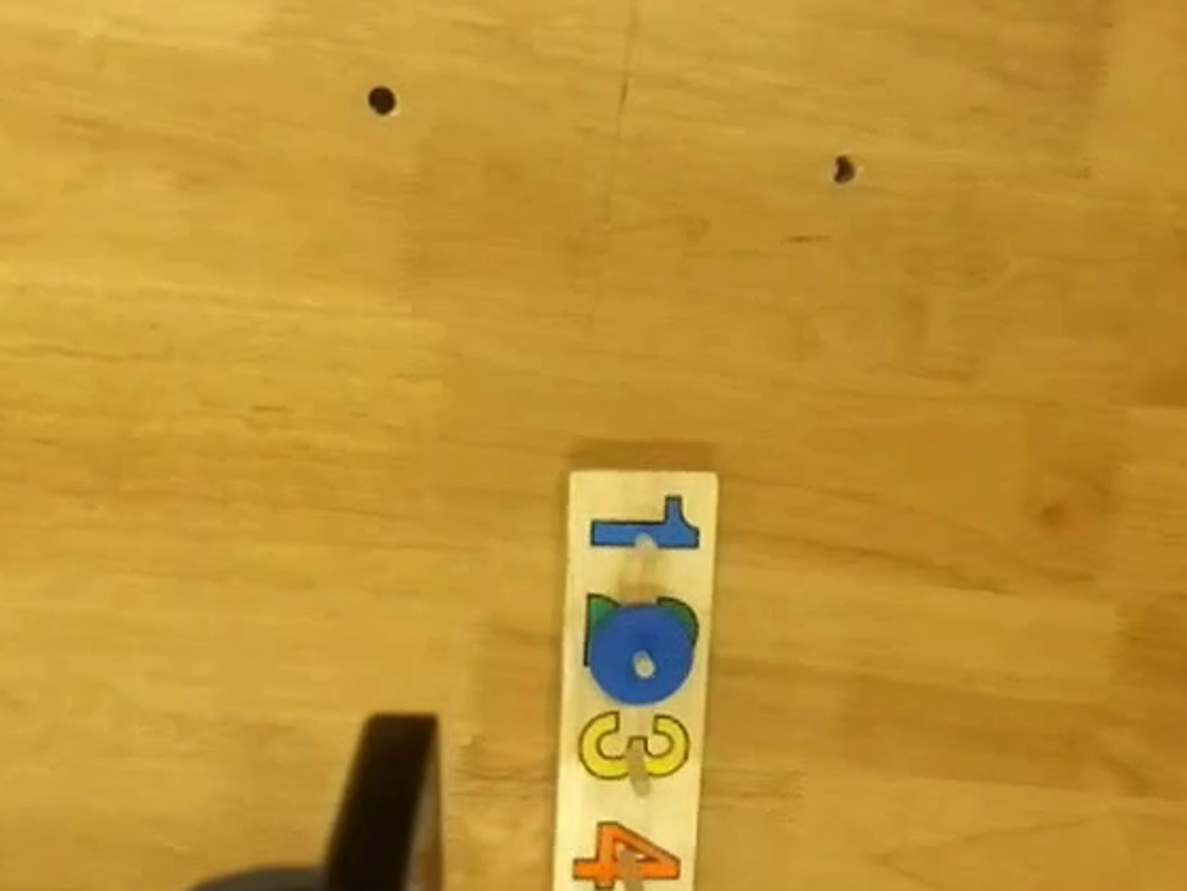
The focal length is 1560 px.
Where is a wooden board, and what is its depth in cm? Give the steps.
Pixel: (676, 804)
Opposite edges: (559, 740), (701, 746)
Apparent size = sqrt((701 - 559)^2 + (746 - 740)^2) = 142 px
Actual size: about 5.4 cm
Distance from the camera = focal length * actual size / apparent size = 1560 * 5.4 / 142 = 59.3 cm
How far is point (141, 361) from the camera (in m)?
0.54
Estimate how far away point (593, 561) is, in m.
0.57
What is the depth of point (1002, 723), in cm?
60.6
